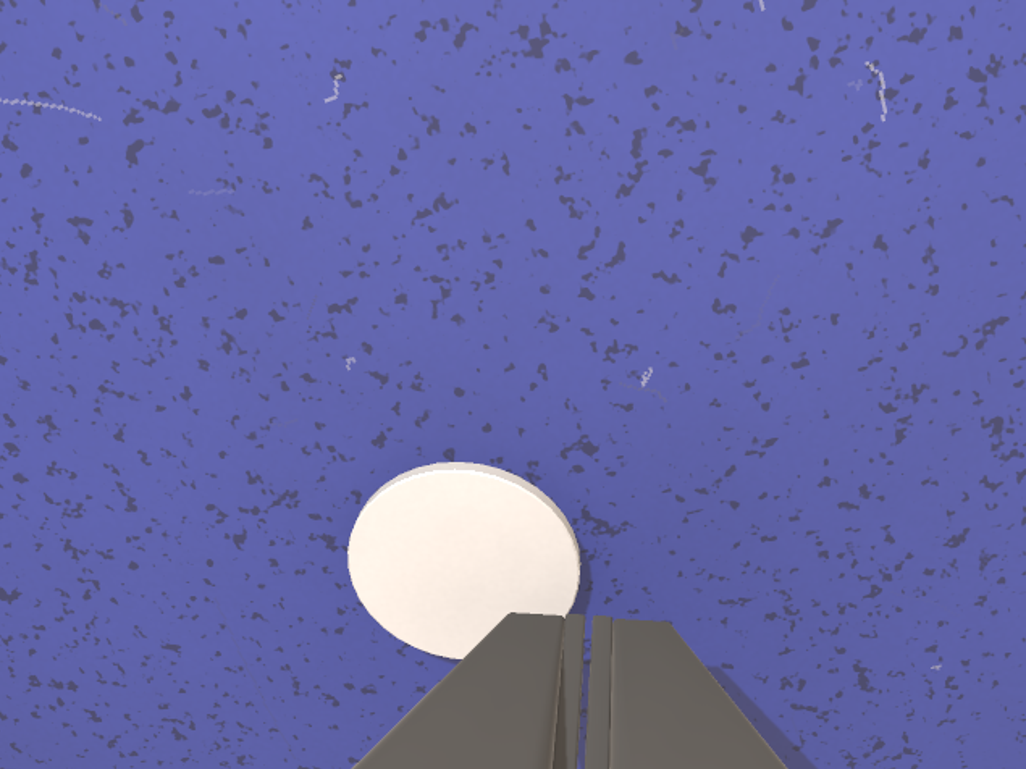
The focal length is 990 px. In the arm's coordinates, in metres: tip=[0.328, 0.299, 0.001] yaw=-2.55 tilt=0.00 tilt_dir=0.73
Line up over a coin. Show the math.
Coin: pixel (461, 554)
Spot straight below the gripper: (590, 604)
Gap right in the image ≈ -0.014 m
Gap up in the image ≈ 0.007 m
Image right, in the arm's axes = (cos(yaw), sin(yaw)) = (cos(-2.55), sin(-2.55)) = (-0.830, -0.558)
Image up, in the arm's axes = (-sin(yaw), cos(yaw)) = (0.558, -0.830)
Move = gap right × image right + gap up × image up = -0.014 × (-0.830, -0.558) + 0.007 × (0.558, -0.830) = (0.016, 0.002) m
Goal = tip + move = (0.328, 0.299) + (0.016, 0.002) = (0.344, 0.301) m
Length of the move = √(0.016² + 0.002²) = 0.016 m
Already lined up (within 0.02 m)? 0.016 < 0.02, so yes
